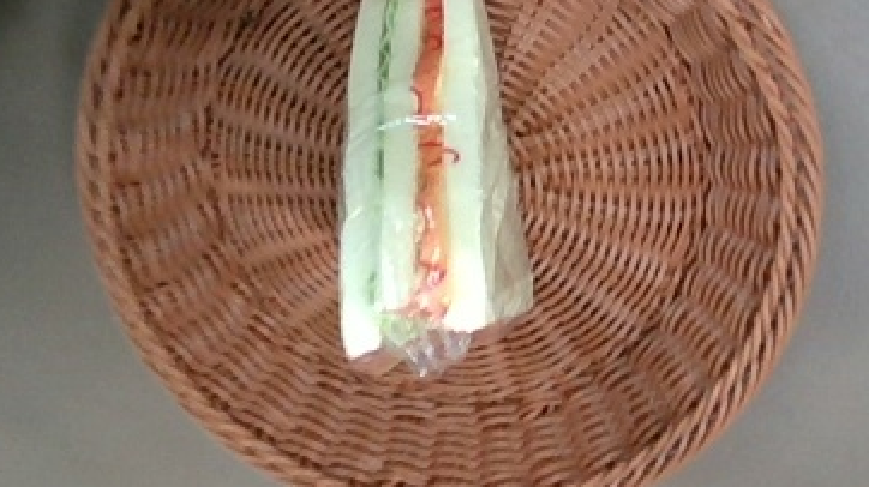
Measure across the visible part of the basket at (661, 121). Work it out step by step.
Actual size ~ 28.7 cm
Opposite edges: (114, 2), (786, 338)
Apparent size = sqrt((786 - 114)**2 + (338 - 2)**2) = 751 px
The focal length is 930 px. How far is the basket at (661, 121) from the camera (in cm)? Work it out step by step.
Distance from the camera = focal length * actual size / apparent size = 930 * 28.7 / 751 = 35.5 cm
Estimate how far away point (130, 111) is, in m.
0.373
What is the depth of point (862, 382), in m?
0.420
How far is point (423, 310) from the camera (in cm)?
29.3
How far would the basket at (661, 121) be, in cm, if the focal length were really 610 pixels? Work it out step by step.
Distance from the camera = focal length * actual size / apparent size = 610 * 28.7 / 751 = 23.3 cm
